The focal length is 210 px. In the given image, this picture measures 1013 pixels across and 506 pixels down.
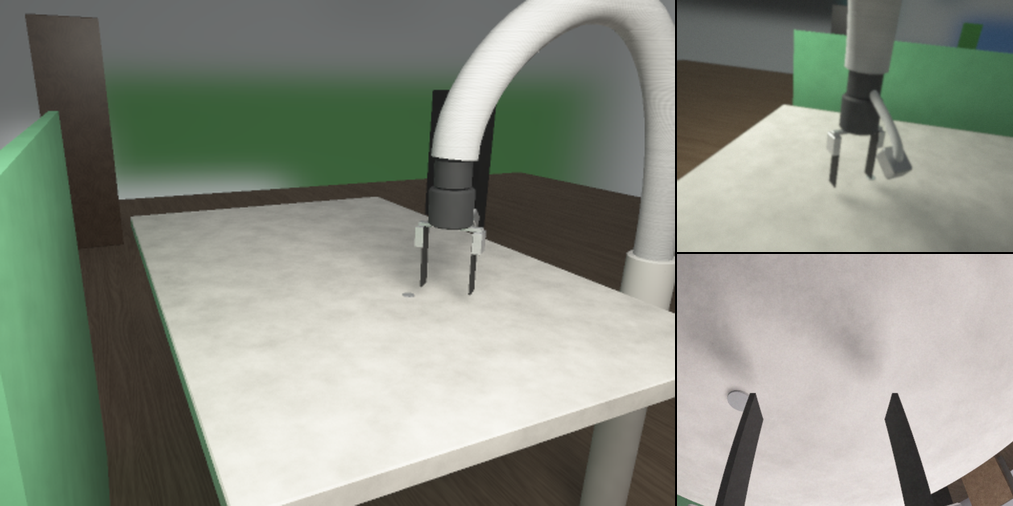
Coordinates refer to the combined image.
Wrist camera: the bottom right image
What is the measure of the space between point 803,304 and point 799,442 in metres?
0.119

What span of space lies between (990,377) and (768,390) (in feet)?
0.578

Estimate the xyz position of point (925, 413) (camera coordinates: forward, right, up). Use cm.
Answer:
(16.6, 6.7, -2.8)

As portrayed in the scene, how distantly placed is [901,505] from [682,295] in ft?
1.387

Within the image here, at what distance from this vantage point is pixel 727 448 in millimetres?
175

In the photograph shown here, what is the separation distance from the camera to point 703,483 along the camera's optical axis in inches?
9.28

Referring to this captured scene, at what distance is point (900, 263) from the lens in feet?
0.300

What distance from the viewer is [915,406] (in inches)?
6.26

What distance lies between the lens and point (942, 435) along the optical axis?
0.632ft

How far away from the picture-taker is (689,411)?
0.463ft

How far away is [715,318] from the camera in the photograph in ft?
0.321

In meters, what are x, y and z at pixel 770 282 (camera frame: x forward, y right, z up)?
(0.091, -0.036, 0.047)

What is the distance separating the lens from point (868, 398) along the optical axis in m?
0.147

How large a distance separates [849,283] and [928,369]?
7.9 cm

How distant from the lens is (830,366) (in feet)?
0.416

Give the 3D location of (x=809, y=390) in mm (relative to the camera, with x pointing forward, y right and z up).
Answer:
(137, -23, -7)
